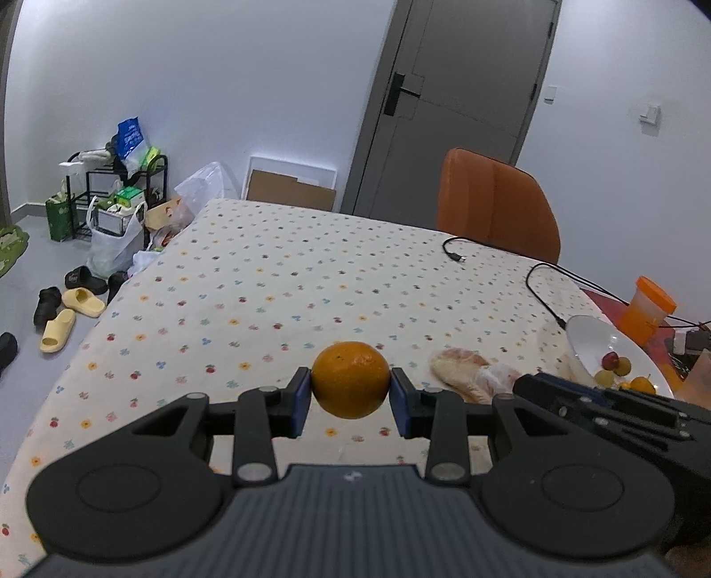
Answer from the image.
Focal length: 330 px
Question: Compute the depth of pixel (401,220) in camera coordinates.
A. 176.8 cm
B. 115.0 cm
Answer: A.

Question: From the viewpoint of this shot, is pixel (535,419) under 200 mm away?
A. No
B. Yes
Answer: B.

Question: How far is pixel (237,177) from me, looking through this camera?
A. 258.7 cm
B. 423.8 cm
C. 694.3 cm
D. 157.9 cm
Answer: D.

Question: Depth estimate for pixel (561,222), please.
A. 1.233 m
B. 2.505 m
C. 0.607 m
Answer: A.

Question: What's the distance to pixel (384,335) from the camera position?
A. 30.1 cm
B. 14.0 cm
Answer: A.

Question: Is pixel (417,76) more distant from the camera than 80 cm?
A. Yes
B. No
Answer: A.

